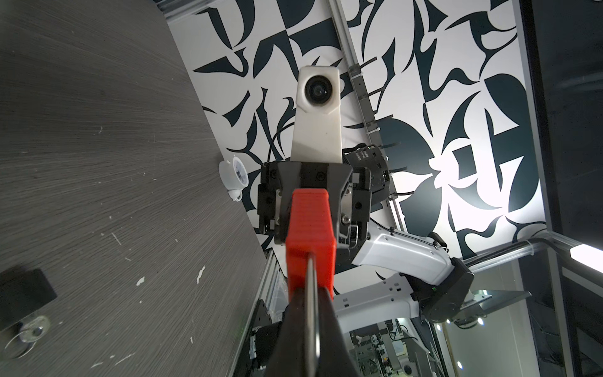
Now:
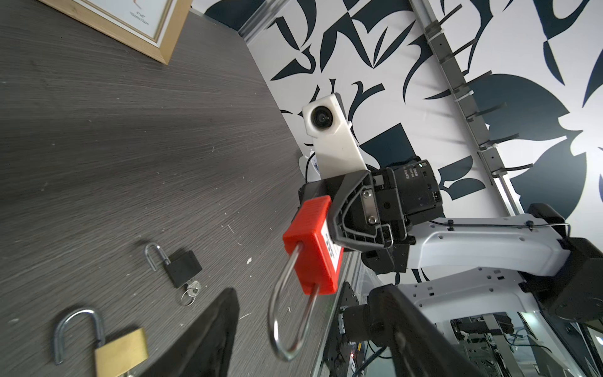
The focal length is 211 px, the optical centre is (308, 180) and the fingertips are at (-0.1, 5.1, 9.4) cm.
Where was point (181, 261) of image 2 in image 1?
[16, 287]
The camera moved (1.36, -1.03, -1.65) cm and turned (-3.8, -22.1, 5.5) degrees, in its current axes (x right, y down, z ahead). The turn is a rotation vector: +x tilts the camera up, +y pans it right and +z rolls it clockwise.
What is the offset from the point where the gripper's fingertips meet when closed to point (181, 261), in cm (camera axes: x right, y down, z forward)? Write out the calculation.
Same point in image 1: (16, 287)
Lens distortion: small
With the camera's turn undone = (16, 287) rotated by (3.8, 22.1, -5.5) degrees = (186, 256)
Disparity in x = 186 - 181 = 5 px, too small to triangulate
Depth by eye ≈ 25.1 cm
Right of the camera ≈ -15.2 cm
Down from the camera ≈ 9.1 cm
From the fingertips = (right, down, depth) - fingertips = (-15.2, 9.1, 25.1) - (-0.1, 5.1, 9.4) = (-15.1, 4.0, 15.7) cm
Between the fingers? no
